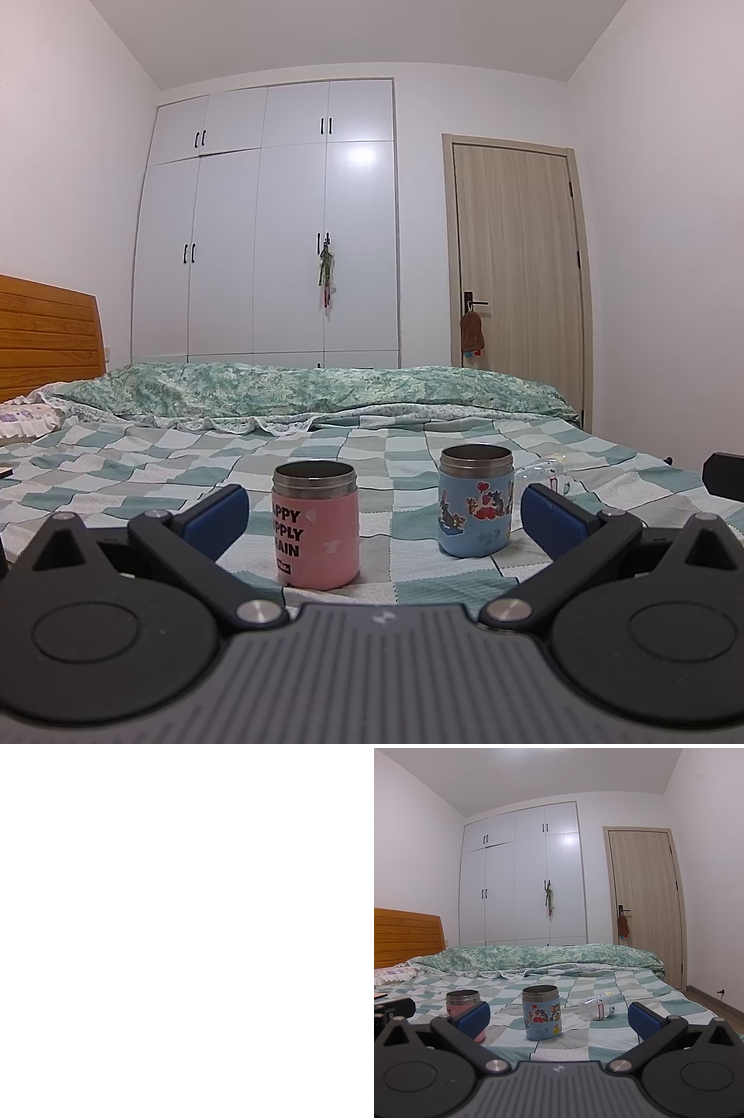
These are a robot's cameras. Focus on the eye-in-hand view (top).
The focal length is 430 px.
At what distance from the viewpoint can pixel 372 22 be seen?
6.492 feet

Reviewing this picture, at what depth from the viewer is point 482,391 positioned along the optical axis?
1.262m

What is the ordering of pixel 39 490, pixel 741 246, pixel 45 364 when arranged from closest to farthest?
pixel 39 490
pixel 741 246
pixel 45 364

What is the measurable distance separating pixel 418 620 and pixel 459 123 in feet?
9.554

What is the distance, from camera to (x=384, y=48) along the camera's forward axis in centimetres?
223.4

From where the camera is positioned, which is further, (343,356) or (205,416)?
(343,356)

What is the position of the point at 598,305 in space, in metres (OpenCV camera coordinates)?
(1.413, -0.430, 2.388)

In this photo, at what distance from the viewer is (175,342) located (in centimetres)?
245.9

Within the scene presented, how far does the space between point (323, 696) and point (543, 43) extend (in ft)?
10.305

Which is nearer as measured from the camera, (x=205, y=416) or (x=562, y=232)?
(x=205, y=416)

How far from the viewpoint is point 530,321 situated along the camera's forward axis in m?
2.425

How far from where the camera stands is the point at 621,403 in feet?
7.060

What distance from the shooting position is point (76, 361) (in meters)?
1.754

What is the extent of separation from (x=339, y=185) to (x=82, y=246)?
1.550 m

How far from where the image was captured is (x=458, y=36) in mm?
2069

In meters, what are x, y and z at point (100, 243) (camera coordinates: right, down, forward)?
(-1.588, -0.757, 2.039)

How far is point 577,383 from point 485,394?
1490mm

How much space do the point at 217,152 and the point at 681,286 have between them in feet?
9.131

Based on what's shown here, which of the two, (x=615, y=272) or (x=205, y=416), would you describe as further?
(x=615, y=272)

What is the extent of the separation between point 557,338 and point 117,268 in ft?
8.991

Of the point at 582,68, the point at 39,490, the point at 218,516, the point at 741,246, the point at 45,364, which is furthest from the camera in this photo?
the point at 582,68

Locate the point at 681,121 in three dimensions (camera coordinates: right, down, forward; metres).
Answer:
(1.401, -1.172, 1.316)

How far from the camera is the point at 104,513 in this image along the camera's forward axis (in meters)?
0.468
